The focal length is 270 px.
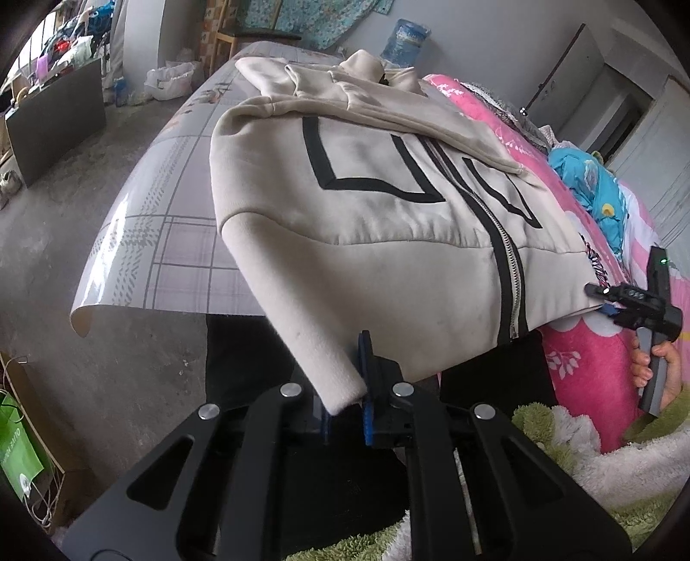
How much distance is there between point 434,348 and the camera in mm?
165

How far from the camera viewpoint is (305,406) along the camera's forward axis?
0.072 metres

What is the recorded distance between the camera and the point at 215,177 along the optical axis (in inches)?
5.77

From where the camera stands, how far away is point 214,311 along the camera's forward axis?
0.397 ft

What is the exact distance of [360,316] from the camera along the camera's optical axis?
143 millimetres

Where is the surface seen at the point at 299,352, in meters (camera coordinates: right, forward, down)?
(-0.016, 0.087, 0.026)

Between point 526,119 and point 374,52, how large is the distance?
1423 millimetres

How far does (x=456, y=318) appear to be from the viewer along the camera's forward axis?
7.05 inches

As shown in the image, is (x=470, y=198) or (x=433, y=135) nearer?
(x=470, y=198)

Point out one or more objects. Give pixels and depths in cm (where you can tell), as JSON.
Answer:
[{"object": "grey checked plastic cover", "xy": [172, 207], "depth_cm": 13.8}, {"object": "cream zip hoodie", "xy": [366, 207], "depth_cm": 18.2}, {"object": "green fluffy garment", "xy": [582, 453]}]

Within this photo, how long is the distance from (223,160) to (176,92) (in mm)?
1549

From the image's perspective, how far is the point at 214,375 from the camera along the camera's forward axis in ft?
0.592

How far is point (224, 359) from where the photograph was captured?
7.26 inches

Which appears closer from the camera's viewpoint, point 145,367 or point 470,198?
point 470,198

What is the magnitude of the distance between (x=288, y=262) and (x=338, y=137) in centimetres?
17.4

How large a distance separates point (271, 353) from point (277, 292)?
98mm

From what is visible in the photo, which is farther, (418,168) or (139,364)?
(139,364)

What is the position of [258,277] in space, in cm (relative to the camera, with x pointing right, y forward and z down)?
(-3.8, 11.1, 0.1)
